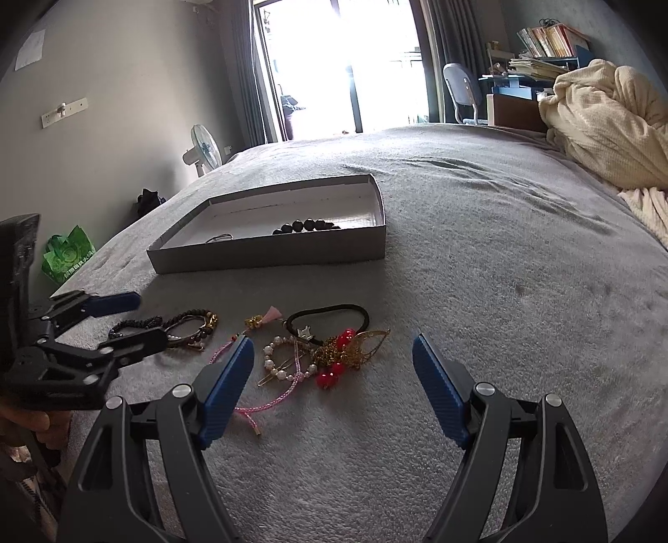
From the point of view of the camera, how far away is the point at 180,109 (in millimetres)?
1508

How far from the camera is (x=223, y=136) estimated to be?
2118 millimetres

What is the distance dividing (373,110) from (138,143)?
7.372 ft

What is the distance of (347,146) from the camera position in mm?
777

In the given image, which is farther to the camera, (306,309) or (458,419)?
(306,309)

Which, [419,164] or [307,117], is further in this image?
[307,117]

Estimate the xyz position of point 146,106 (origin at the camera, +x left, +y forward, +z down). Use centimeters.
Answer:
(132.1, 118.2, -120.4)

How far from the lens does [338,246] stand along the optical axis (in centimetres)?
24.1

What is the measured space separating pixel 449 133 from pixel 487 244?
2.707 ft

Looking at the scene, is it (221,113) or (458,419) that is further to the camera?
(221,113)

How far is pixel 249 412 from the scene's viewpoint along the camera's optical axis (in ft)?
0.432

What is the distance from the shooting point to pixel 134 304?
0.193 meters

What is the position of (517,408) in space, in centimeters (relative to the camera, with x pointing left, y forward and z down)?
(-6.3, 6.1, 4.5)

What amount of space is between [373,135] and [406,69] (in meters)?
1.890

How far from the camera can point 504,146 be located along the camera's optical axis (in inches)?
25.90

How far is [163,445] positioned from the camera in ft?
0.147

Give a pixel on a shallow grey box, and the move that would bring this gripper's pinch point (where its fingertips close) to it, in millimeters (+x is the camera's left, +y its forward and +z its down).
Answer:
(267, 255), offset (64, 124, -55)

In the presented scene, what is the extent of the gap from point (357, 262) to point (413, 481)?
0.194 meters
